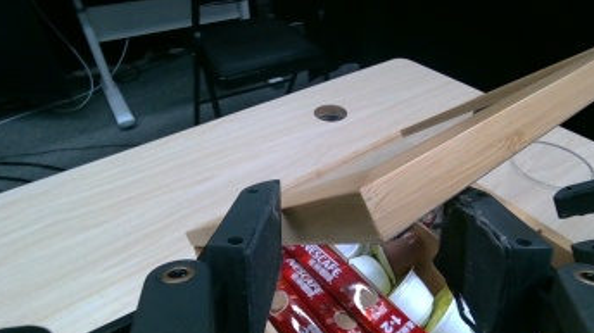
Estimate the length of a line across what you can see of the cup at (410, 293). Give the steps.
Real size ≈ 3.0 cm
Endpoints: (400, 283), (429, 313)
Size in pixels = √((429 − 400)² + (313 − 283)²) = 42 px
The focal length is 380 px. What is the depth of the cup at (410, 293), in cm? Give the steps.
Depth = focal length × real size / size in pixels = 380 × 3.0 / 42 = 27.1 cm
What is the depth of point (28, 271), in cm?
33.6
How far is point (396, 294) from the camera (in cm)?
26.9
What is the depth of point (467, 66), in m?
1.20
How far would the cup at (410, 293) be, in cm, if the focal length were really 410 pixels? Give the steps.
Depth = focal length × real size / size in pixels = 410 × 3.0 / 42 = 29.3 cm
